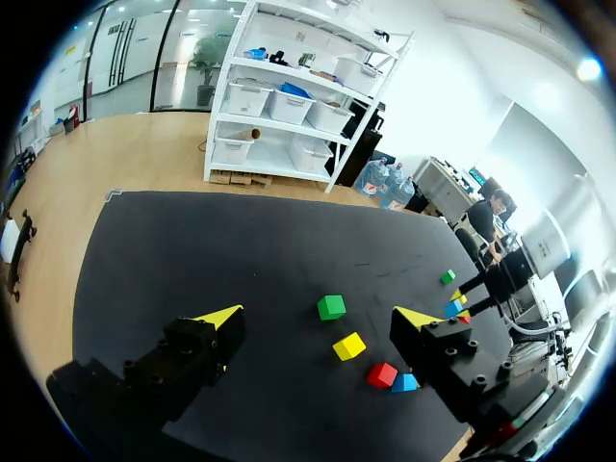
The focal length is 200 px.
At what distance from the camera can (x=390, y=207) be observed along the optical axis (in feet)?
6.82

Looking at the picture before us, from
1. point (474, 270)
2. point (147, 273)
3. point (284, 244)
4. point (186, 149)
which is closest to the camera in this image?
point (147, 273)

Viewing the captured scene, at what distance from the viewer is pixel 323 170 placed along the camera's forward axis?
1.79 meters

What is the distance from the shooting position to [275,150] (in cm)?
173.6

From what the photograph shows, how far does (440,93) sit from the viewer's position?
1.70m

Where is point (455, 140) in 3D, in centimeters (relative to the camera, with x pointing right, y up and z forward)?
(207.3, 142.7, 226.6)

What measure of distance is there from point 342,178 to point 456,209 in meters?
2.02

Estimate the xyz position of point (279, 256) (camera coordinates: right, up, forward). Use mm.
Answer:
(-64, -36, 342)

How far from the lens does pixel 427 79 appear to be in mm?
1560

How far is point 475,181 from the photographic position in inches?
93.32

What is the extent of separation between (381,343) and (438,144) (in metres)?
2.95

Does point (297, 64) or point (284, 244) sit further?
point (297, 64)

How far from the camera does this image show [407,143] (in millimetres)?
2227

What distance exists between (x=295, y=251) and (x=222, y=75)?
1.23 meters

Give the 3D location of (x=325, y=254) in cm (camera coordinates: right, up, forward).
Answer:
(1.6, -3.7, 38.7)

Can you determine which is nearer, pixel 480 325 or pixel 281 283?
pixel 281 283

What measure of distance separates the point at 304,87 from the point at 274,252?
5.486ft

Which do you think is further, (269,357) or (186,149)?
(186,149)

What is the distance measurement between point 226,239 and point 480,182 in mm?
3444

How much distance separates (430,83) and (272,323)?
272.3 cm

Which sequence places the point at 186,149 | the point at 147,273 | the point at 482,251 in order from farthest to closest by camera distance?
the point at 186,149 > the point at 482,251 > the point at 147,273

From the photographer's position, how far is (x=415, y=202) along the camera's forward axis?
221.9 centimetres

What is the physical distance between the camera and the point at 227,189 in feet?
4.69
